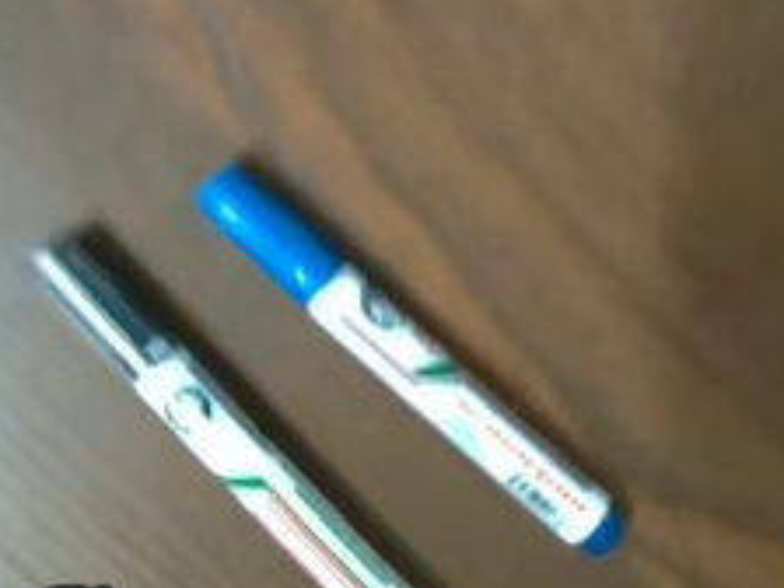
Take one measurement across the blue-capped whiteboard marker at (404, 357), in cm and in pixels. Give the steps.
Actual span ≈ 14.0 cm
Endpoints: (210, 180), (614, 548)
Span in the image = √((614 − 210)² + (548 − 180)²) = 546 px
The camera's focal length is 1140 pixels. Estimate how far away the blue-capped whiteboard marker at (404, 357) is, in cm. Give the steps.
Distance from the camera = focal length × actual span / span in the image = 1140 × 14.0 / 546 = 29.2 cm
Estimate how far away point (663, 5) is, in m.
0.306
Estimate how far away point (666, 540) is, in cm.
31.3
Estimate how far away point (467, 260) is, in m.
0.298
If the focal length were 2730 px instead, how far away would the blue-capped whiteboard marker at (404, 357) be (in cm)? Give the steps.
Distance from the camera = focal length × actual span / span in the image = 2730 × 14.0 / 546 = 70.0 cm
